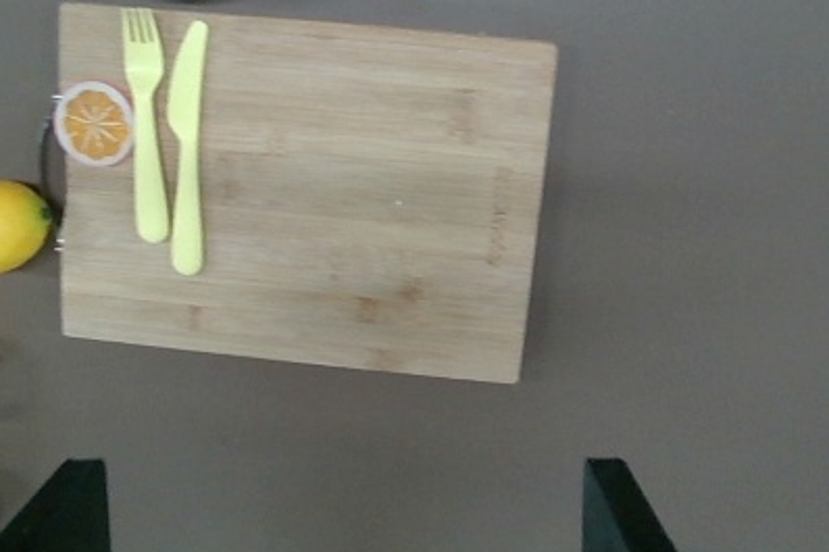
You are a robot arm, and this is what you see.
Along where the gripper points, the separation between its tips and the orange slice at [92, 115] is 15 inches.
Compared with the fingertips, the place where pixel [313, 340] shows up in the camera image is higher.
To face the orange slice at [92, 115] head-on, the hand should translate 8 inches left and 3 inches up.
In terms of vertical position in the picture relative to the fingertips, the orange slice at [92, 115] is further up.
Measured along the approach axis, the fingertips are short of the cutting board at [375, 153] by 15 inches.
